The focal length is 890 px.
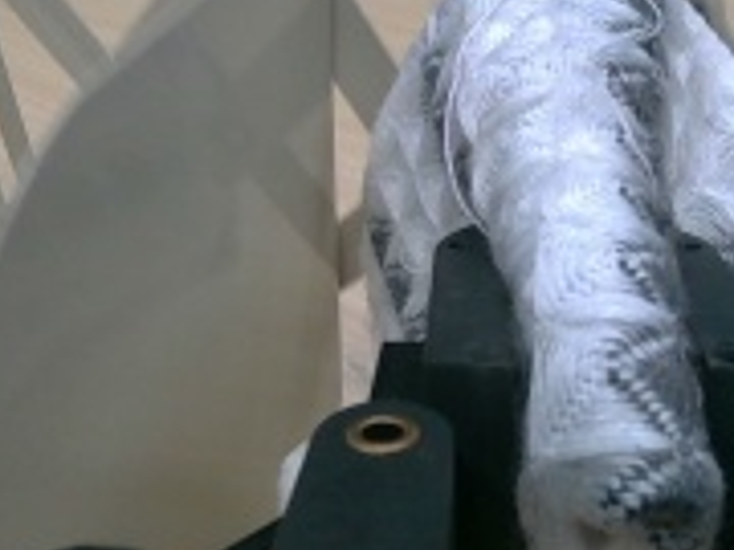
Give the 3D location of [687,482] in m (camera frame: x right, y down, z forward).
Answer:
(0.023, 0.015, 0.063)

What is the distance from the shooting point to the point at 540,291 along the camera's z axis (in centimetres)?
7.5

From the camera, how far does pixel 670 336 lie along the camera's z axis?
0.070m

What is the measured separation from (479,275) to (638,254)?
0.059 ft

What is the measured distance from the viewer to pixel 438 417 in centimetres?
7.2

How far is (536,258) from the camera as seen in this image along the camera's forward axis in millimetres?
78

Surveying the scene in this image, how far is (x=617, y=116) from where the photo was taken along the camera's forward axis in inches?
3.31

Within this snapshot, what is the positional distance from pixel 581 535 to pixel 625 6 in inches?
2.25

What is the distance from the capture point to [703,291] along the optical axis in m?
0.081

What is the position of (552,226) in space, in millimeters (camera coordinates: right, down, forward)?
(17, -4, 78)

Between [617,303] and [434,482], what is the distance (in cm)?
2.1

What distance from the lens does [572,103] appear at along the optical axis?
8.5cm

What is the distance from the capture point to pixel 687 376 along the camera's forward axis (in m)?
0.069

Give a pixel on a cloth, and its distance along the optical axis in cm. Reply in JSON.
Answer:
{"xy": [605, 254], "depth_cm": 7.4}

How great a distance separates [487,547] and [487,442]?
1.0 centimetres
